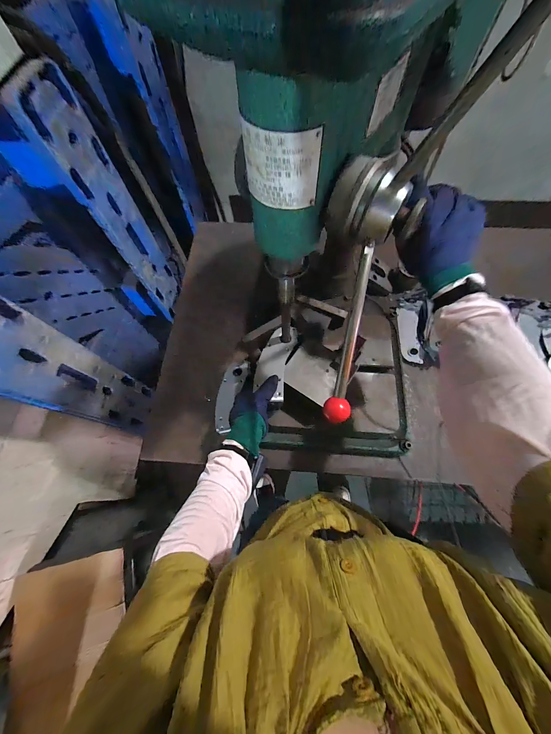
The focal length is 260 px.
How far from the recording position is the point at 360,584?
21.4 cm

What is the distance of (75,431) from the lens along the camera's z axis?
831mm

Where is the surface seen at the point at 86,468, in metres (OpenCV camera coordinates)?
(-0.641, 0.345, 0.894)

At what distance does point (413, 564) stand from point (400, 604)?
0.037m

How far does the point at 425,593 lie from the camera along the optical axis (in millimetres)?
201

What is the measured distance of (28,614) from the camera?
0.666 metres

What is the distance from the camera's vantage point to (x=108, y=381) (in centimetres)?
71.9

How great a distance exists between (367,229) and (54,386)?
69.2 centimetres

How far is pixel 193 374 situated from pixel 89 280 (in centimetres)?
41.8

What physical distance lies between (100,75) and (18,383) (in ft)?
2.665

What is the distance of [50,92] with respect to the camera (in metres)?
0.469

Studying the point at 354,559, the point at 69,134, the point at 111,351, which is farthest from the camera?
the point at 111,351

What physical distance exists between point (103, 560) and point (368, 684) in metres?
0.788

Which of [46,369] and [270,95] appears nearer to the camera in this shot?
[270,95]

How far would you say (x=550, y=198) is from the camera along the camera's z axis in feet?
3.914

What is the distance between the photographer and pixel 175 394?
0.687m

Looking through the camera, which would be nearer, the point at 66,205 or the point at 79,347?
the point at 79,347

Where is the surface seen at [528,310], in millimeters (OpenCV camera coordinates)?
(628, -141, 653)

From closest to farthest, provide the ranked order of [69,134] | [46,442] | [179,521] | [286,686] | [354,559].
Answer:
[286,686]
[354,559]
[179,521]
[69,134]
[46,442]

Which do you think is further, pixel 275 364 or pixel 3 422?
pixel 3 422

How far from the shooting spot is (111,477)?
40.03 inches

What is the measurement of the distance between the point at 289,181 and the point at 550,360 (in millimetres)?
762

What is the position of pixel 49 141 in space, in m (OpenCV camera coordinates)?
(-0.418, -0.417, 0.488)
